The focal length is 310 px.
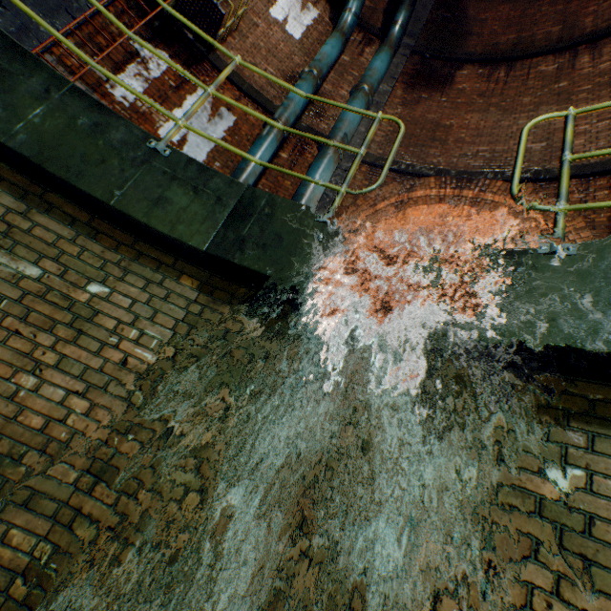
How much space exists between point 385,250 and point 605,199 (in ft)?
14.9

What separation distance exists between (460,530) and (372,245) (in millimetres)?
6054

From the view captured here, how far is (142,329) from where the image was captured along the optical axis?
2260 millimetres

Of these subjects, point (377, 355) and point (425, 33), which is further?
point (425, 33)

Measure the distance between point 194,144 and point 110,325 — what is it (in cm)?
542

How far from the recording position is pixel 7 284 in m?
2.11

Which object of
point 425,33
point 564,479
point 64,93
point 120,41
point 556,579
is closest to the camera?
point 556,579

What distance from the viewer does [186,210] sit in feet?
7.53

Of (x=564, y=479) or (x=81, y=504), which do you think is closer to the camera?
(x=564, y=479)

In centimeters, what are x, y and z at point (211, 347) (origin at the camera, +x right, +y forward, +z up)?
(-69, 226, -31)

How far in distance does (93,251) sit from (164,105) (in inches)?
209

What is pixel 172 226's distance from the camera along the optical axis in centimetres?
223

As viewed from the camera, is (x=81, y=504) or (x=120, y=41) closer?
(x=81, y=504)

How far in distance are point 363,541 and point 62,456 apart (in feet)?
6.18

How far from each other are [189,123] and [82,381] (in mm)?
6098

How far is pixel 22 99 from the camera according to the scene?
2.09m

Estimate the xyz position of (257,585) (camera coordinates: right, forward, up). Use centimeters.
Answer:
(-26, 164, -150)

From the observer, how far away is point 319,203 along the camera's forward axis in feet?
21.5

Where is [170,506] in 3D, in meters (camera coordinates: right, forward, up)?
(-0.82, 1.85, -1.22)

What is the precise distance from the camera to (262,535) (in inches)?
68.7

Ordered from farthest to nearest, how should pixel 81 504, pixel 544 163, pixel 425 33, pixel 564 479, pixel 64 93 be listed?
pixel 425 33 → pixel 544 163 → pixel 64 93 → pixel 81 504 → pixel 564 479

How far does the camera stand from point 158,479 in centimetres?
191

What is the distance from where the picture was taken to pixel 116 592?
5.53 ft
